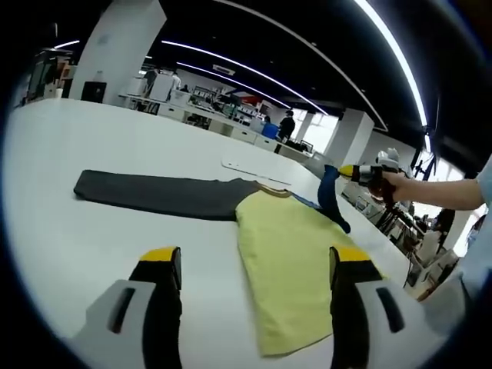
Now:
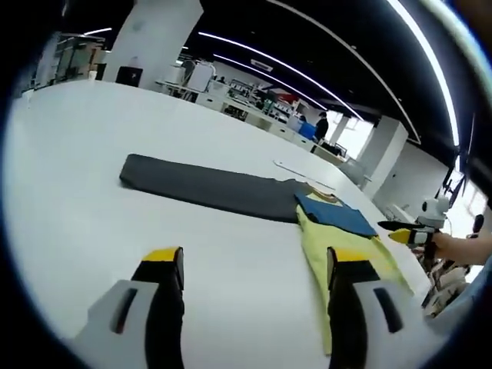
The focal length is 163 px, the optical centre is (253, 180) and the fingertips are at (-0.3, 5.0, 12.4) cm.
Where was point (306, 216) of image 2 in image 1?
[244, 213]
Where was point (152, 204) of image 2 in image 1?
[104, 214]
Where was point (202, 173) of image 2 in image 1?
[149, 181]
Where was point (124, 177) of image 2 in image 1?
[78, 190]
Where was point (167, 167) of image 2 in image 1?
[118, 178]
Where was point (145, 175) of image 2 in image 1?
[97, 187]
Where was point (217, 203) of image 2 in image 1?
[163, 208]
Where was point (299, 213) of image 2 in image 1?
[237, 210]
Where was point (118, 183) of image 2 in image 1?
[72, 196]
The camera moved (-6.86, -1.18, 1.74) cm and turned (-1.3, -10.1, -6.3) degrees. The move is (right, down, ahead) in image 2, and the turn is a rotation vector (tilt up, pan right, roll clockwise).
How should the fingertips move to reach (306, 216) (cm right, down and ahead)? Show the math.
Same point in image 1: (244, 213)
Lens distortion: too large to triangulate
Depth by eye ~ 31.0 cm
Right of the camera ~ 10.5 cm
Down from the camera ~ 7.2 cm
From the fingertips = (right, down, depth) - fingertips = (10.5, 7.2, 31.0) - (-0.3, 5.0, 12.4) = (10.8, 2.2, 18.6) cm
If I closed now, would that point be between the fingertips? no
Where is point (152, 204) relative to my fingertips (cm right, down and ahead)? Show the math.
Same point in image 1: (104, 214)
Lens distortion: too large to triangulate
Depth by eye ~ 17.7 cm
Right of the camera ~ -13.0 cm
Down from the camera ~ 3.1 cm
From the fingertips = (right, down, depth) - fingertips = (-13.0, 3.1, 17.7) - (-0.3, 5.0, 12.4) = (-12.7, -1.9, 5.3) cm
If I closed now, would that point be between the fingertips? no
